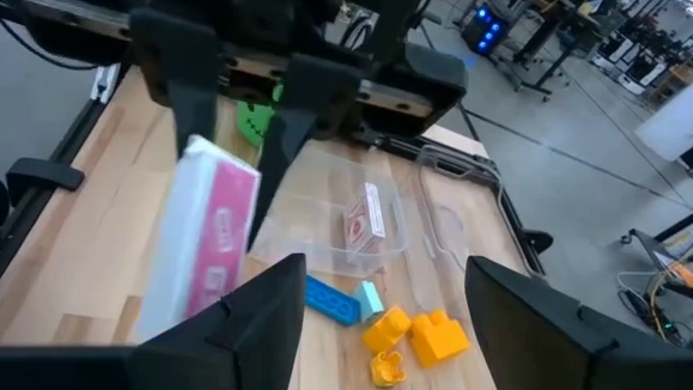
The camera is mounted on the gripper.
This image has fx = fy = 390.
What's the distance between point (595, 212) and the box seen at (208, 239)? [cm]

Around 399.7 cm.

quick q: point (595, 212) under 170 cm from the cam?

No.

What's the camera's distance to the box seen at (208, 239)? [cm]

Around 9.6 cm.

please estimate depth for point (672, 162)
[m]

Around 5.534 m.

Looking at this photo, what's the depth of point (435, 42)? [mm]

Around 4531 mm.

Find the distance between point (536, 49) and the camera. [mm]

Around 5016 mm.

